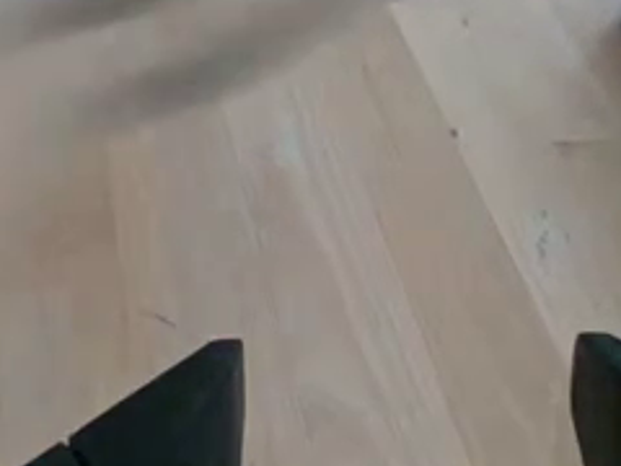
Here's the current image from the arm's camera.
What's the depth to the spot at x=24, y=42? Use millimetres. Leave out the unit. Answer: 335
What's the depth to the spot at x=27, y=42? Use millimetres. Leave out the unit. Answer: 336
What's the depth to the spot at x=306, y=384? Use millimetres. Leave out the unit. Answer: 252
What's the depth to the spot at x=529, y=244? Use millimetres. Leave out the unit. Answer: 313
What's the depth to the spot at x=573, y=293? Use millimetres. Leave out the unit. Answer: 300
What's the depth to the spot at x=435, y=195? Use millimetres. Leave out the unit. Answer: 322
